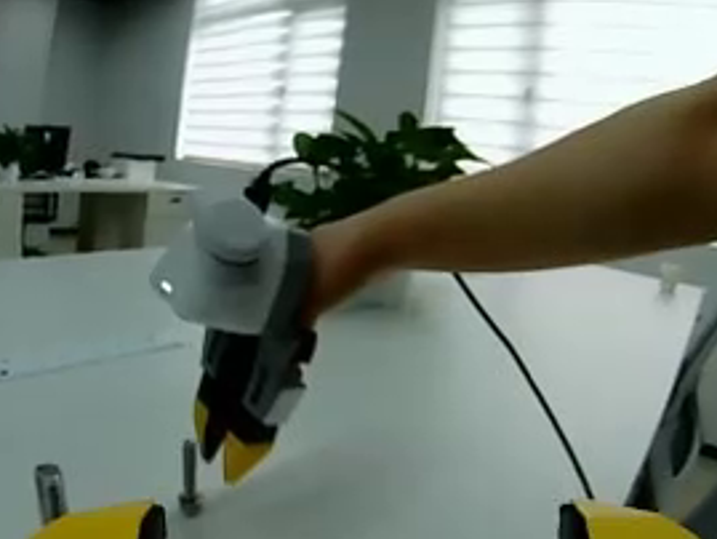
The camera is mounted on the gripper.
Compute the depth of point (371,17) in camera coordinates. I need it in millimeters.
Close to 2537 millimeters.
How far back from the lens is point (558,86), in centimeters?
Point (558,86) sits about 206.5 centimeters away.
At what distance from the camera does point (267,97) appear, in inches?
That's 120.1 inches.
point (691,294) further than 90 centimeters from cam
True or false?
true
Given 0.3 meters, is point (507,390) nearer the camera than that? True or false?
false
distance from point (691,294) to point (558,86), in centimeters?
I get 99.2 centimeters.
